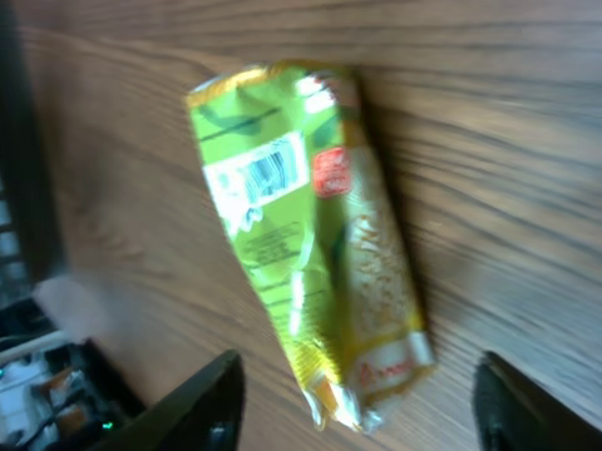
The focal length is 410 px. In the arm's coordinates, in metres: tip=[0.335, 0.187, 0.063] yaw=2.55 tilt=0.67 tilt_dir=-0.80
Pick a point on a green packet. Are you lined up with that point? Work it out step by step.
Green packet: at (290, 164)
Going straight down, the gripper lands at: (479, 272)
Offset right in the image ≈ -0.052 m
Offset up in the image ≈ 0.040 m
Image right, in the arm's axes = (cos(yaw), sin(yaw)) = (cos(2.55), sin(2.55)) = (-0.830, 0.558)
Image up, in the arm's axes = (-sin(yaw), cos(yaw)) = (-0.558, -0.830)
Move = offset right * image right + offset up * image up = -0.052 * (-0.830, 0.558) + 0.040 * (-0.558, -0.830) = (0.021, -0.062) m
Goal = tip + move = (0.335, 0.187) + (0.021, -0.062) = (0.356, 0.125) m
Distance to move = sqrt(0.021^2 + (-0.062)^2) = 0.065 m
Lined up (within 0.02 m)? 0.065 >= 0.02, so no
